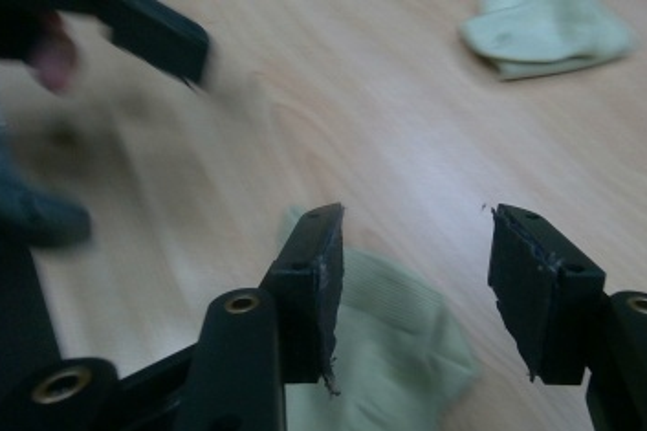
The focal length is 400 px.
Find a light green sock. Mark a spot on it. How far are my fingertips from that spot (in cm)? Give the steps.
Where the fingertips would meet: at (410, 243), depth ≈ 11.2 cm
Light green sock: at (543, 37), depth ≈ 22.1 cm
Ahead = object depth − fingertip depth = 22.1 − 11.2 = 10.9 cm
Right of the fingertips ≈ 8.3 cm
Down from the fingertips ≈ -10.8 cm
Total distance = √(ahead² + right² + down²) = √(10.9² + 8.3² + (-10.8)²) = 17.4 cm
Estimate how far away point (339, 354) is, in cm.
15.2
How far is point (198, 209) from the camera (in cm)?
18.1
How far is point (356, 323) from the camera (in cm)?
15.7
